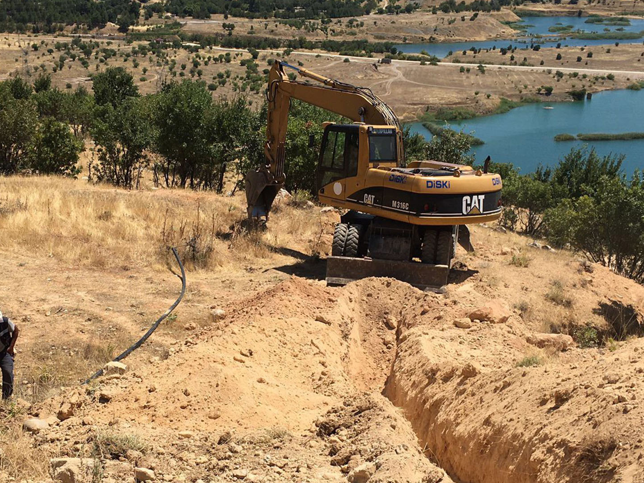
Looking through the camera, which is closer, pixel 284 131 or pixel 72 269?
pixel 72 269

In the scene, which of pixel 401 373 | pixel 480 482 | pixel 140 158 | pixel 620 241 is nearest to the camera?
pixel 480 482

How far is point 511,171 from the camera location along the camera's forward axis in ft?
159

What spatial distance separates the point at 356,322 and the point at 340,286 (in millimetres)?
1822

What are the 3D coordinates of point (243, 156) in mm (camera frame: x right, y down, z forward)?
(-3263, -3503, 31405)

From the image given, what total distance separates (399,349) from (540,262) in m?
7.98

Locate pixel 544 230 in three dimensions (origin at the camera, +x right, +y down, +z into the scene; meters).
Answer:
(9.76, -0.46, 33.95)

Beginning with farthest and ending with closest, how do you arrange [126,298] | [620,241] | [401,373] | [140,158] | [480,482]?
[140,158] > [620,241] > [126,298] > [401,373] > [480,482]

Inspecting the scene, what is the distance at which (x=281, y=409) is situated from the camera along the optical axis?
9706mm

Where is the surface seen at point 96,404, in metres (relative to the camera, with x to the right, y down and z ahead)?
(-2.85, 2.07, 9.54)

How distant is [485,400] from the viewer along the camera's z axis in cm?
904

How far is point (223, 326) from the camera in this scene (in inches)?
488

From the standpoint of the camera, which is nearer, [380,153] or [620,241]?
[380,153]

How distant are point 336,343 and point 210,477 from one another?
4794mm

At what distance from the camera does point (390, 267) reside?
16.3m

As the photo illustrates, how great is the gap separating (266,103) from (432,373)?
67.6 ft

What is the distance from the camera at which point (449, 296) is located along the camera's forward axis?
14.5 m

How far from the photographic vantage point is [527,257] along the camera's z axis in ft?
63.6

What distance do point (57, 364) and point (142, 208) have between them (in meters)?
9.27

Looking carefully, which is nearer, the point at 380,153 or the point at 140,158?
the point at 380,153

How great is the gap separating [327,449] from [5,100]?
29.2 metres

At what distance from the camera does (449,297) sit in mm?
14279

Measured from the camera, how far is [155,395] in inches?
380
